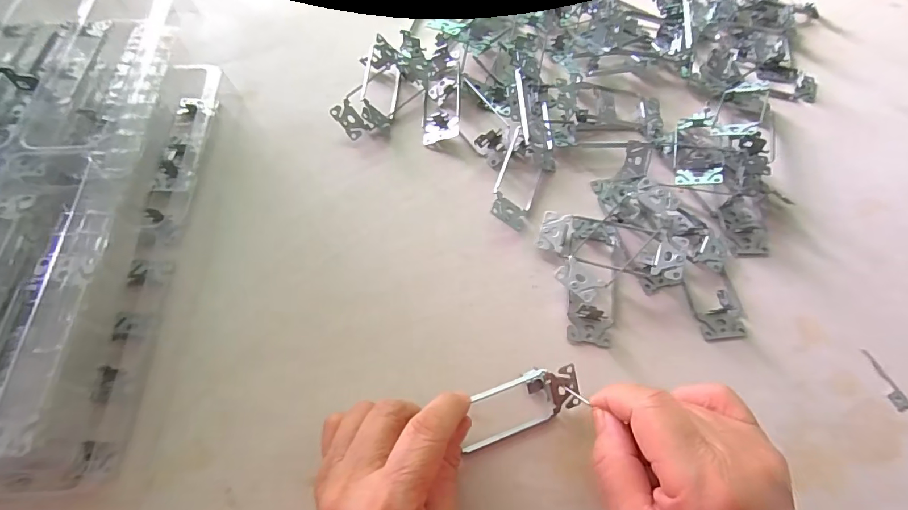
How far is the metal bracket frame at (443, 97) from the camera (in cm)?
41.2
